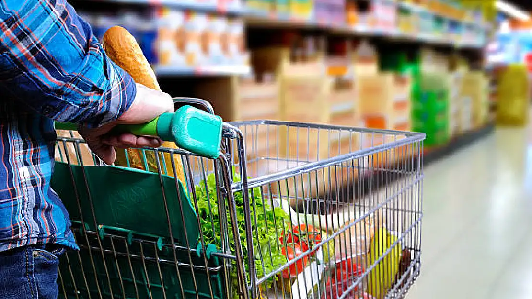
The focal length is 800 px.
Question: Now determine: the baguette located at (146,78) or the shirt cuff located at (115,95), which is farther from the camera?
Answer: the baguette

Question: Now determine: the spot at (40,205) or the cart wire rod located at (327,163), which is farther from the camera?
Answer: the cart wire rod located at (327,163)

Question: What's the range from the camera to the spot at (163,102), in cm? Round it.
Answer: roughly 151 cm

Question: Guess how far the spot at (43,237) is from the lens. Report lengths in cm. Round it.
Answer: roughly 148 cm

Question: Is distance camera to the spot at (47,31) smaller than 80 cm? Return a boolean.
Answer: false

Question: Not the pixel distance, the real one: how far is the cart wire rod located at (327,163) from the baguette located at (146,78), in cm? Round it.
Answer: roughly 47 cm

